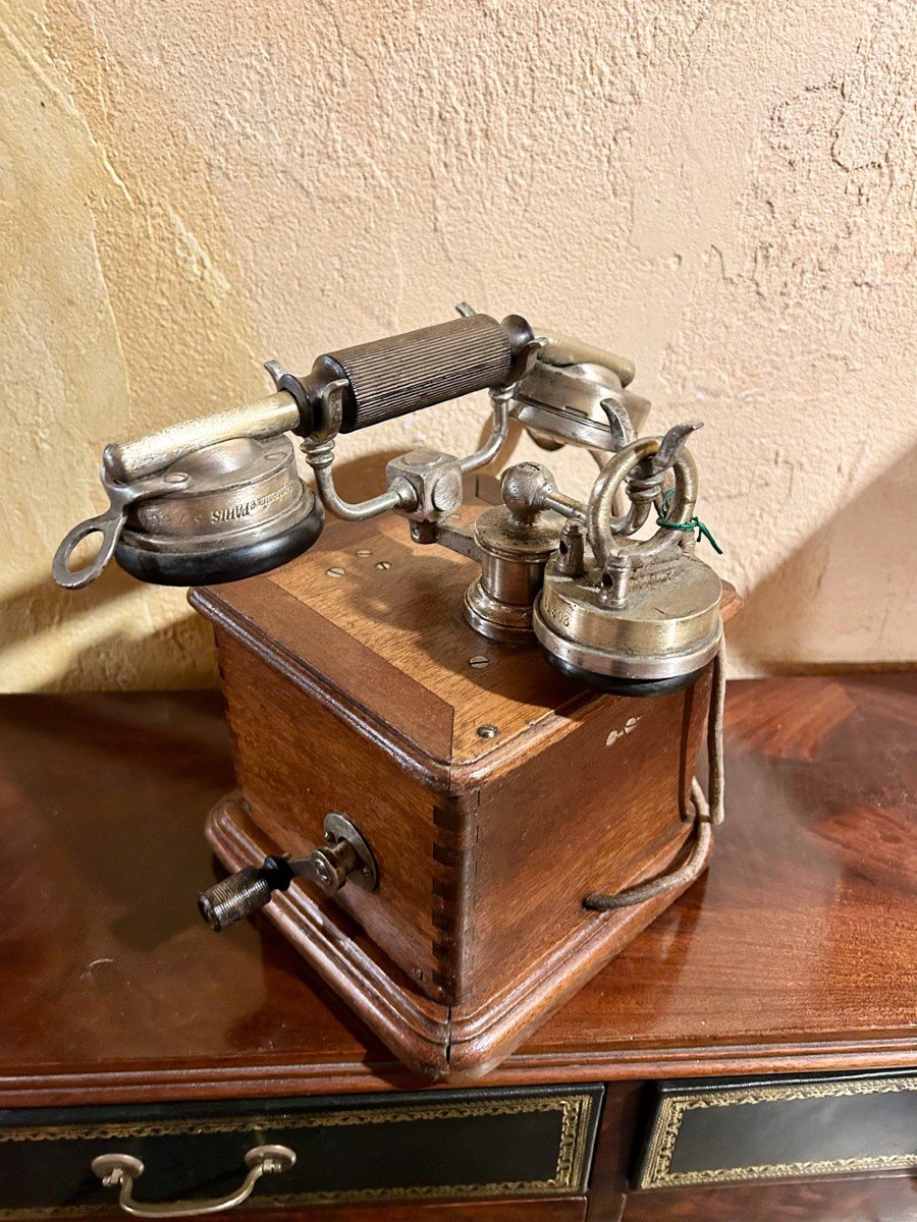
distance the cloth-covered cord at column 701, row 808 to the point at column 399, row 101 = 39 cm
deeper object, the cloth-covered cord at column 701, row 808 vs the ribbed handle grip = The cloth-covered cord
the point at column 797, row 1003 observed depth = 53 cm
